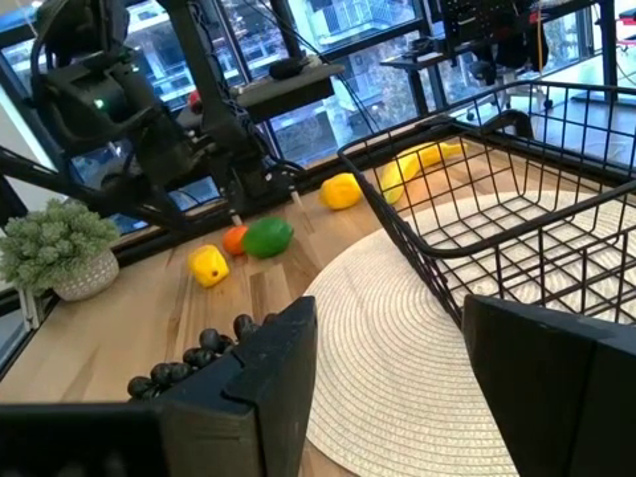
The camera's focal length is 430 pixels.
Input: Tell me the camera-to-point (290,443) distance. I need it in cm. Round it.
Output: It's 8 centimeters away.
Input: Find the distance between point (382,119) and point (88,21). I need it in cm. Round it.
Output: I get 312 centimeters.
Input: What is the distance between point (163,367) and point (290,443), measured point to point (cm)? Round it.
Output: Estimated: 31 centimeters.
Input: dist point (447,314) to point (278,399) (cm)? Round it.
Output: Looks like 31 centimeters.
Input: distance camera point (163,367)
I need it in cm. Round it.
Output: I'd estimate 35 centimeters.
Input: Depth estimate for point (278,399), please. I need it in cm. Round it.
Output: Close to 7 centimeters.
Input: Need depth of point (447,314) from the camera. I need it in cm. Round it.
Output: About 36 centimeters.
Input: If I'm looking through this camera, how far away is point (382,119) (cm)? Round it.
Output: About 339 centimeters.
